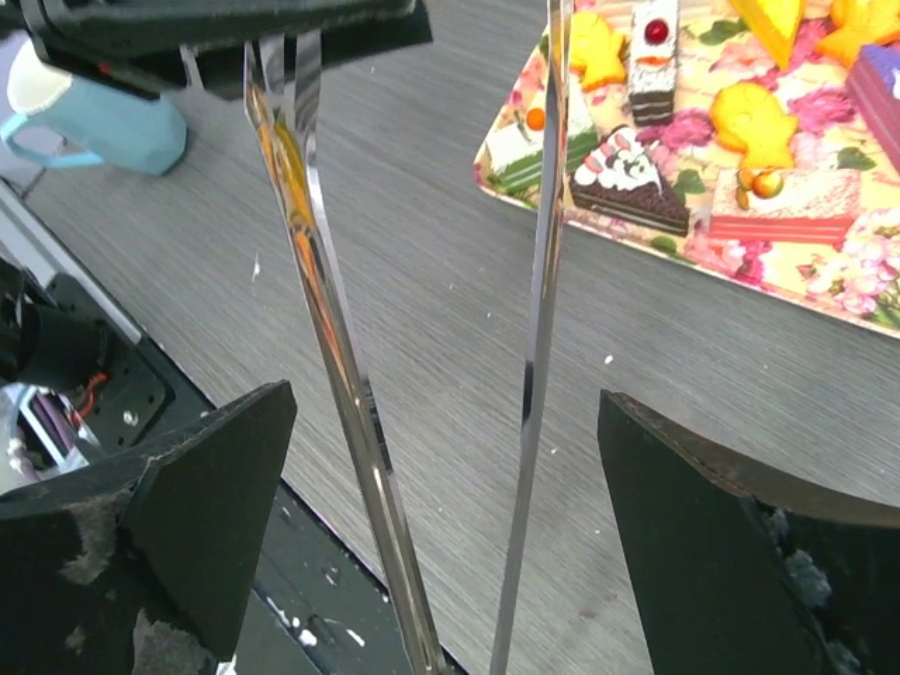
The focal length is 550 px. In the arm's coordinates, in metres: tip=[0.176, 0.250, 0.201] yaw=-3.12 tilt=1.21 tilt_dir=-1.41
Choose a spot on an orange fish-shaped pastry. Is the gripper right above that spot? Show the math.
Orange fish-shaped pastry: at (754, 127)
Where the gripper would land: (564, 462)
Offset right in the image ≈ 0.122 m
Offset up in the image ≈ 0.177 m
Image right, in the arm's axes = (cos(yaw), sin(yaw)) = (cos(-3.12), sin(-3.12)) = (-1.000, -0.022)
Image up, in the arm's axes = (-sin(yaw), cos(yaw)) = (0.022, -1.000)
Move = offset right × image right + offset up × image up = 0.122 × (-1.000, -0.022) + 0.177 × (0.022, -1.000) = (-0.118, -0.180) m
Target = tip + move = (0.176, 0.250) + (-0.118, -0.180) = (0.058, 0.070) m
Distance to move = √((-0.118)² + (-0.180)²) = 0.215 m
Lined up (within 0.02 m)? 0.215 ≥ 0.02, so no
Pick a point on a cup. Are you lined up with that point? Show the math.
Cup: at (123, 130)
Where the gripper would land: (564, 462)
Offset right in the image ≈ -0.324 m
Offset up in the image ≈ 0.265 m
Image right, in the arm's axes = (cos(yaw), sin(yaw)) = (cos(-3.12), sin(-3.12)) = (-1.000, -0.022)
Image up, in the arm's axes = (-sin(yaw), cos(yaw)) = (0.022, -1.000)
Move = offset right × image right + offset up × image up = -0.324 × (-1.000, -0.022) + 0.265 × (0.022, -1.000) = (0.330, -0.258) m
Target = tip + move = (0.176, 0.250) + (0.330, -0.258) = (0.506, -0.008) m
Distance to move = √(0.330² + (-0.258)²) = 0.419 m
Lined up (within 0.02 m)? 0.419 ≥ 0.02, so no
